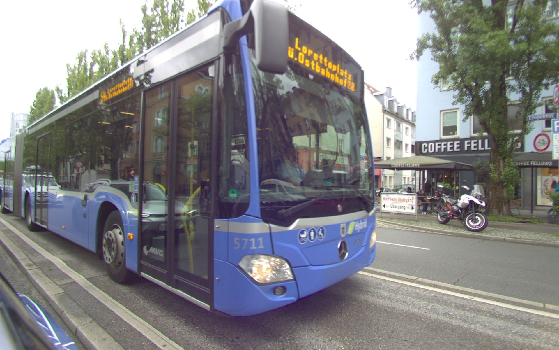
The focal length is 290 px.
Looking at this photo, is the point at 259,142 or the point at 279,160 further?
the point at 259,142

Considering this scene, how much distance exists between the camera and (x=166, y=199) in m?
3.15

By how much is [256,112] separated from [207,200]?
1.79 metres

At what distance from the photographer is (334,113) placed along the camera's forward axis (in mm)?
4107

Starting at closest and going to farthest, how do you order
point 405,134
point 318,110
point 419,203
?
point 318,110 < point 419,203 < point 405,134

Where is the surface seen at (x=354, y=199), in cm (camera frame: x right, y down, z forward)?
(111, 35, 407)

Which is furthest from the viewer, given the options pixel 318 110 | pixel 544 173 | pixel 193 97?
pixel 544 173

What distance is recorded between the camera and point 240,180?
2.47m

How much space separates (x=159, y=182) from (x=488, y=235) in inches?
364

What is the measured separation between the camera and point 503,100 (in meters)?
11.4

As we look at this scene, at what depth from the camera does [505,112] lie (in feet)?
41.0

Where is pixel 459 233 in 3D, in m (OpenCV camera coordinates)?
(5.60, 1.76, 8.81)

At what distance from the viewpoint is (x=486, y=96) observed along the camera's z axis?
11.9m

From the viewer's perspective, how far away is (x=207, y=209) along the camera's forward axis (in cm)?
514

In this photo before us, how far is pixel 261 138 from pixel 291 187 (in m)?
2.15

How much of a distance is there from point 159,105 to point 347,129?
2.57m

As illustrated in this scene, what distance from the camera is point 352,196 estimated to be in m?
4.05

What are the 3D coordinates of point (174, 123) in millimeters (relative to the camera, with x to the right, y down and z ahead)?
(-2223, -1087, 6407)

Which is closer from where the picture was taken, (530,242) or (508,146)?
(530,242)

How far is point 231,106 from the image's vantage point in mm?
2402

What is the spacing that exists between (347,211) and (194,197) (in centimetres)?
300

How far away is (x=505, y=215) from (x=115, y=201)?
47.4ft

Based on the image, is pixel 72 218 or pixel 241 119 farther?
pixel 72 218
